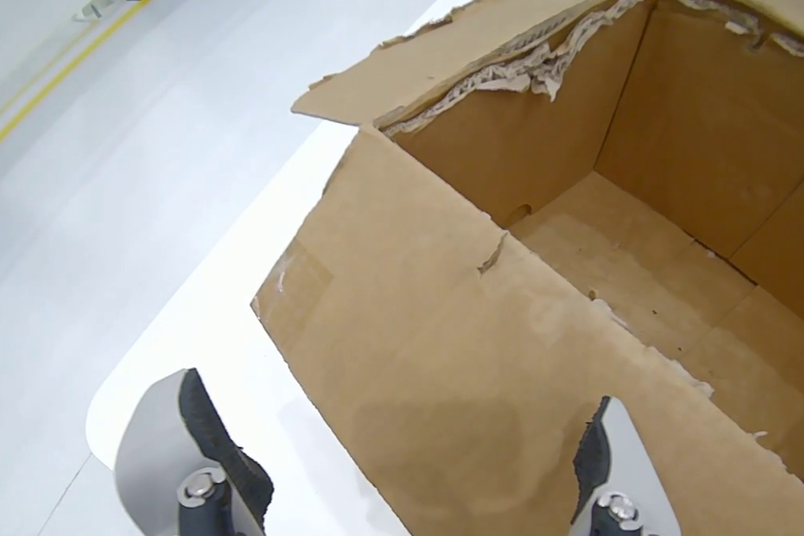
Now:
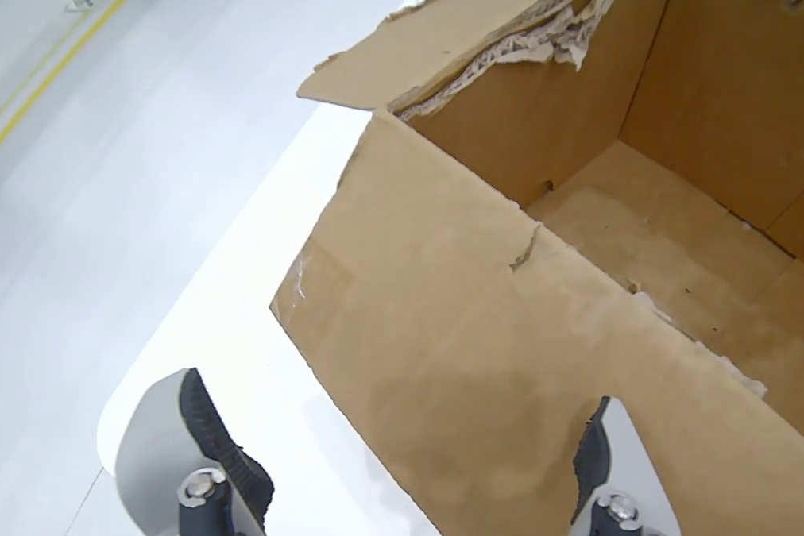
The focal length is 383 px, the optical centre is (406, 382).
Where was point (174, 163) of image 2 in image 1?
[172, 173]
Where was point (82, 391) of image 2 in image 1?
[60, 395]
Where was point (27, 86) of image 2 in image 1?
[29, 89]
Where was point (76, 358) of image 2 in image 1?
[57, 361]
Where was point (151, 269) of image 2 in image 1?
[141, 276]
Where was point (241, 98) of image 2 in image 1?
[243, 115]
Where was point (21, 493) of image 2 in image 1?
out of view
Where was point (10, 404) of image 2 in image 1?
out of view
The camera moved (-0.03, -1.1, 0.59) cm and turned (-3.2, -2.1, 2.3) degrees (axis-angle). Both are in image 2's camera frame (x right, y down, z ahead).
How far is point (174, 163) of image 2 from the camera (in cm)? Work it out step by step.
Same point in image 1: (172, 173)
Lens distortion: too large to triangulate
Depth: about 137.3 cm
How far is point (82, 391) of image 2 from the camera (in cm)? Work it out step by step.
Same point in image 1: (60, 395)
Lens distortion: too large to triangulate
Depth: about 113.6 cm
